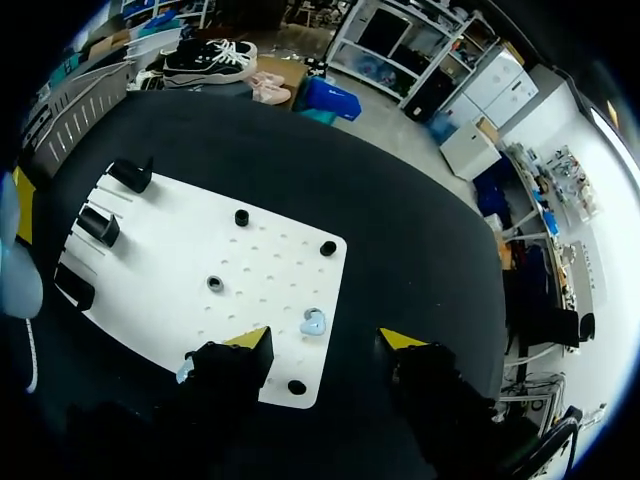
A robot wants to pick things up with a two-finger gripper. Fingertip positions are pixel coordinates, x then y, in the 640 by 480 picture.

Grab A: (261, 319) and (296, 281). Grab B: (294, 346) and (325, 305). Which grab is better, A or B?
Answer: B

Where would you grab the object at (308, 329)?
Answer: [[290, 309], [326, 337]]

